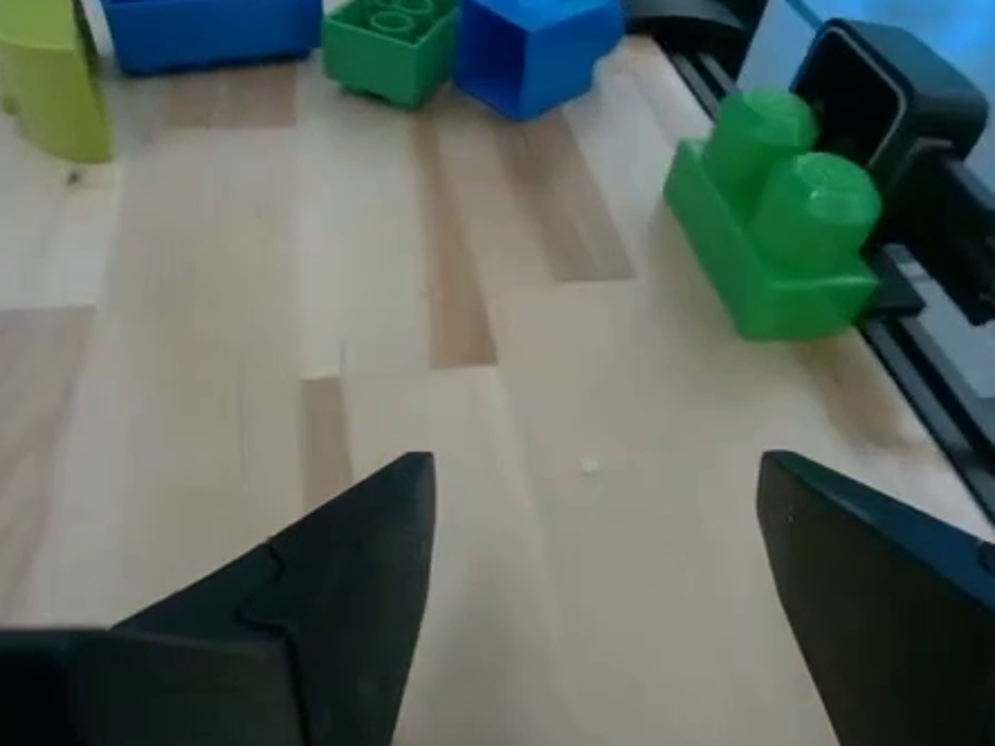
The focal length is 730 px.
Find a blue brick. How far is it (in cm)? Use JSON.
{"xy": [205, 12], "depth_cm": 22.0}
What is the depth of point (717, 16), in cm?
30.3
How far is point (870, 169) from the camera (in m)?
0.184
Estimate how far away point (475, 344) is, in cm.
17.1
